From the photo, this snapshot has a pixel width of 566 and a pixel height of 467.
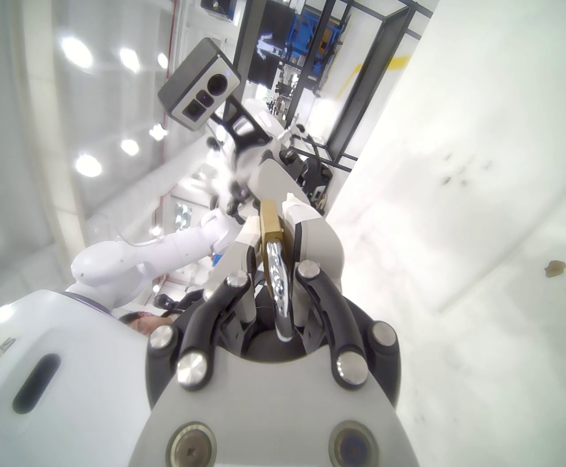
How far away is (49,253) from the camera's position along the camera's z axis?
294.9 centimetres

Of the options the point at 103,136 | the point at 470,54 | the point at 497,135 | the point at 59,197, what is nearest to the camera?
the point at 497,135

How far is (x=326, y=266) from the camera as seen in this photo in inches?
4.49

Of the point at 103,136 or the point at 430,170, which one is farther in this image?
the point at 103,136

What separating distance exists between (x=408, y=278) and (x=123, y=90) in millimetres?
4365

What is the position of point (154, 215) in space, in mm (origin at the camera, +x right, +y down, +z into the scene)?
(-2848, -199, 4874)

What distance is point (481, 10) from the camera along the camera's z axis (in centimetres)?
24.3

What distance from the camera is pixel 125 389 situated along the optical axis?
265 mm

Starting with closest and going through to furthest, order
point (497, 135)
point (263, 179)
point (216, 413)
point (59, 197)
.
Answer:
point (216, 413)
point (263, 179)
point (497, 135)
point (59, 197)

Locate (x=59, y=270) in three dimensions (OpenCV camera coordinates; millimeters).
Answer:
(-3442, 736, 3158)

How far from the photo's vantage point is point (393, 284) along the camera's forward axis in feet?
0.938

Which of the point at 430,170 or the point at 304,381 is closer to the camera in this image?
the point at 304,381

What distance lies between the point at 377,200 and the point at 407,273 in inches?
6.19

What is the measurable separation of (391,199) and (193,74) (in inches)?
12.48

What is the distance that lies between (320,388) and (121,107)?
4.404m

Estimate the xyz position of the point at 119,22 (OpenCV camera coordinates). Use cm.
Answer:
(-213.5, -271.7, 260.1)

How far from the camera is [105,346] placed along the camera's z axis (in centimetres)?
29.1

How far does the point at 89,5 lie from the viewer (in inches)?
83.92

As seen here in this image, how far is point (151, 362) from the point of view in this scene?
65mm

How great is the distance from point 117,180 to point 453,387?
4.659 metres

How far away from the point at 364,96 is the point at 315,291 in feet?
4.208

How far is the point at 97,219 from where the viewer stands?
11.168 ft

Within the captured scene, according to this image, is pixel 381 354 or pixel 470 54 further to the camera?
pixel 470 54
